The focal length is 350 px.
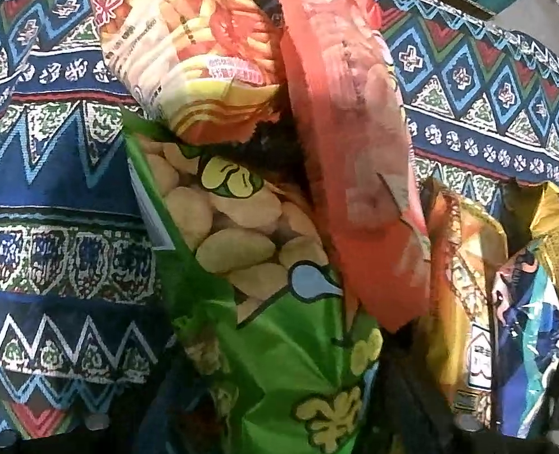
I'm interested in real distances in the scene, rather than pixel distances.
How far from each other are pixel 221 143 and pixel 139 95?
30 mm

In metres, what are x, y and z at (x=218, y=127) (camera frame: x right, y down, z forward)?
(-0.015, -0.024, 0.079)

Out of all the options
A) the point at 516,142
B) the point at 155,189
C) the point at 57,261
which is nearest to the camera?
the point at 155,189

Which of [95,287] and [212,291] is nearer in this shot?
[212,291]

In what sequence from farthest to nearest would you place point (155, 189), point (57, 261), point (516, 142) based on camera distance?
point (516, 142), point (57, 261), point (155, 189)

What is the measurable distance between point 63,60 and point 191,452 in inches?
6.81

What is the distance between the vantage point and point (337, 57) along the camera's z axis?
80 mm

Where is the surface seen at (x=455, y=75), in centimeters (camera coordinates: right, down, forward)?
(10.0, -9.0, 16.6)

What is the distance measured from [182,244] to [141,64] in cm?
5.1

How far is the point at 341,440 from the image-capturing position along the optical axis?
0.08 m

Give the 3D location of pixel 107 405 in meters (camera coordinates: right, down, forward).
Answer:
(-0.064, 0.063, 0.102)

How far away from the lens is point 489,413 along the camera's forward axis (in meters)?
0.09

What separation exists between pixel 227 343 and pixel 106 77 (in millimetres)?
116

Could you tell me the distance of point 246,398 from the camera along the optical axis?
0.08m

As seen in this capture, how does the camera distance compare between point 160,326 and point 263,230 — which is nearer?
point 263,230

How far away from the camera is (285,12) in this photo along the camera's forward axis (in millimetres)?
79

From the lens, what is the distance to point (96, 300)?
0.355 ft

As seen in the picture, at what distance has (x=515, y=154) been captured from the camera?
17.4cm

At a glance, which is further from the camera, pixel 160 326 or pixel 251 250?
pixel 160 326

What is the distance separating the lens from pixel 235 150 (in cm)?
8.7

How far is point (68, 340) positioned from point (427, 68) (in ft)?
0.70

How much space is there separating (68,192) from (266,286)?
0.283 feet

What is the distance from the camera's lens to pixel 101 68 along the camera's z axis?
12.0 centimetres
